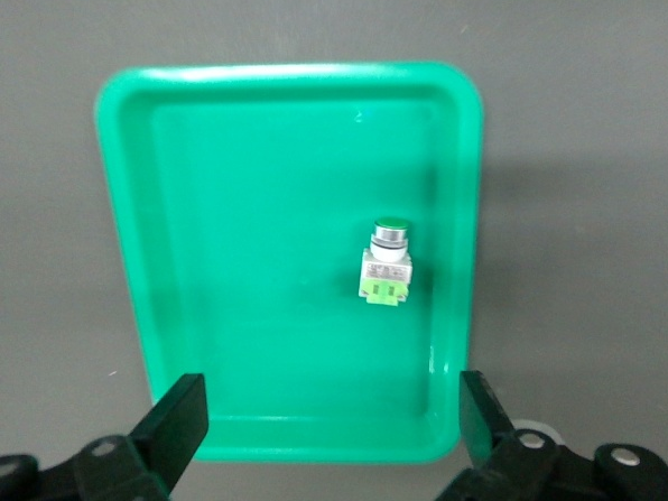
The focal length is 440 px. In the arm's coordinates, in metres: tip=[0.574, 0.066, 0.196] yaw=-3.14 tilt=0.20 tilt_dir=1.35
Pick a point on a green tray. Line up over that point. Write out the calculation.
Green tray: at (252, 175)
Spot straight below the gripper: (359, 247)
Error right in the image ≈ -0.081 m
Error up in the image ≈ 0.059 m
Image right, in the arm's axes = (cos(yaw), sin(yaw)) = (cos(-3.14), sin(-3.14)) = (-1.000, -0.002)
Image up, in the arm's axes = (-sin(yaw), cos(yaw)) = (0.002, -1.000)
Move = error right · image right + error up · image up = -0.081 · (-1.000, -0.002) + 0.059 · (0.002, -1.000) = (0.081, -0.059) m
New position = tip + move = (0.574, 0.066) + (0.081, -0.059) = (0.655, 0.007) m
Distance to move = √(0.081² + (-0.059)²) = 0.100 m
Lined up before moving (within 0.02 m)? 0.100 ≥ 0.02, so no
